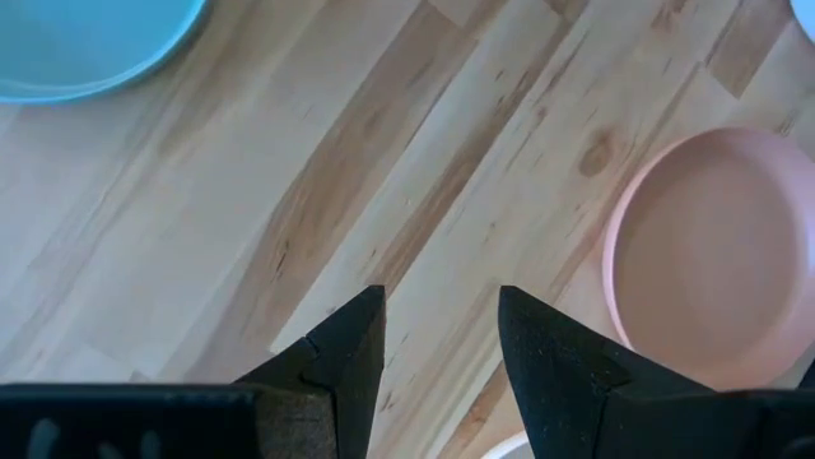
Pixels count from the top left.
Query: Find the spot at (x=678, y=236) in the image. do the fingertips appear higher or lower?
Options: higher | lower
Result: lower
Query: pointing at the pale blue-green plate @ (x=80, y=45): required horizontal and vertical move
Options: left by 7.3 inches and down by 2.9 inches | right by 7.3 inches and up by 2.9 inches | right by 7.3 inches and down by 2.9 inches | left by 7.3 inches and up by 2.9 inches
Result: left by 7.3 inches and up by 2.9 inches
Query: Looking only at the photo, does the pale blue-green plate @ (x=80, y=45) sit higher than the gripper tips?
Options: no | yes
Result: yes
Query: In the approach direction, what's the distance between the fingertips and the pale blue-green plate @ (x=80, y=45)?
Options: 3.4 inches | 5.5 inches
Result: 5.5 inches
